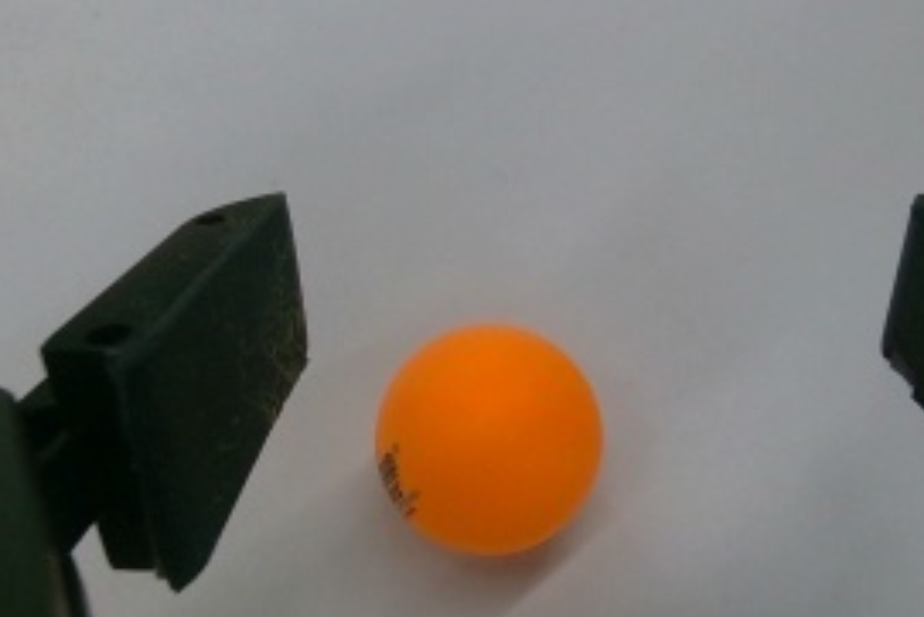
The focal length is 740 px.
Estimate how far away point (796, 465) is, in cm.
15.8
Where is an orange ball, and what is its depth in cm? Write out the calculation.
Position in the image: (492, 434)
Edges: (409, 361), (568, 520)
Apparent size = √((568 − 409)² + (520 − 361)²) = 225 px
Physical size ≈ 3.8 cm
Distance from the camera = focal length × physical size ÷ apparent size = 740 × 3.8 ÷ 225 = 12.5 cm
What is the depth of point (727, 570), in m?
0.146
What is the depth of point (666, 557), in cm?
14.6
